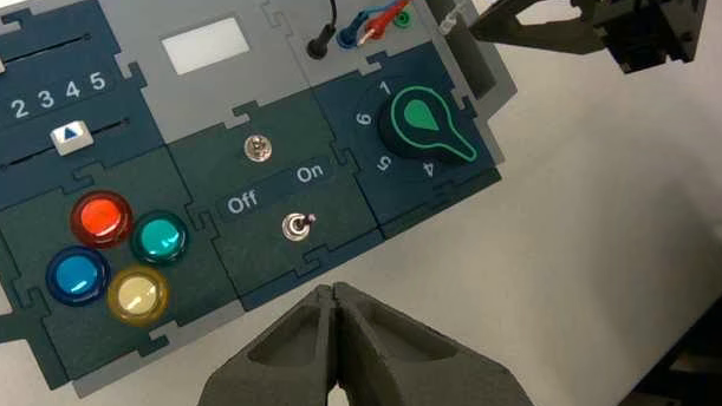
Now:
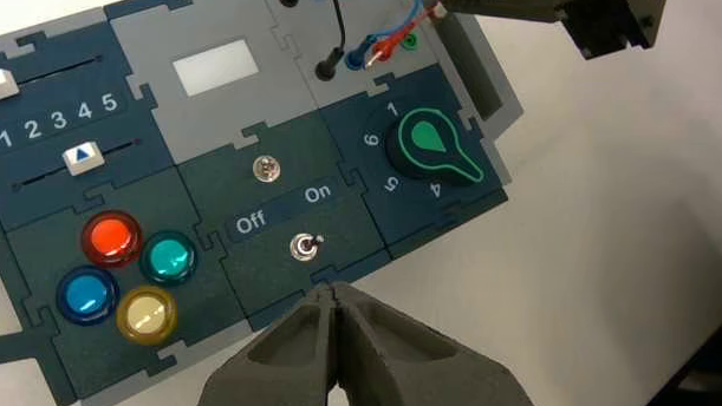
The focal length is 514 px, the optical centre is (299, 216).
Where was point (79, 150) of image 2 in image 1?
[67, 129]
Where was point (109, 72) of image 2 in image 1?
[97, 50]
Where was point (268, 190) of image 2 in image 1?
[260, 170]
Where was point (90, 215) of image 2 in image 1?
[79, 195]
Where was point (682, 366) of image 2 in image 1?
[673, 346]
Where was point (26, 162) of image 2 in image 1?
[13, 142]
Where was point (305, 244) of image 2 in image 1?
[297, 224]
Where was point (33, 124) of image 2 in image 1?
[20, 103]
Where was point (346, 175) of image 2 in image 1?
[339, 154]
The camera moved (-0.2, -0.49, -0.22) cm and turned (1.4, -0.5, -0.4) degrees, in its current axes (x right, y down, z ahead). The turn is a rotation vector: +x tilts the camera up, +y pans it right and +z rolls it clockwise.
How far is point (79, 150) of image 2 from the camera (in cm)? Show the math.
Match in image 1: (67, 129)
Lens distortion: small
Without the rotation = (67, 129) rotated by (-1.4, 0.5, 0.4) degrees = (74, 141)
Shift in y = 141 − 150 = -9 px, too small to triangulate
Estimated depth ≈ 27.8 cm
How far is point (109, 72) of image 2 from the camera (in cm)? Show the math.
Match in image 1: (97, 50)
Lens distortion: small
Without the rotation = (97, 50) rotated by (-1.4, 0.5, 0.4) degrees = (105, 63)
Shift in y = 63 − 72 = -9 px, too small to triangulate
Estimated depth ≈ 30.4 cm
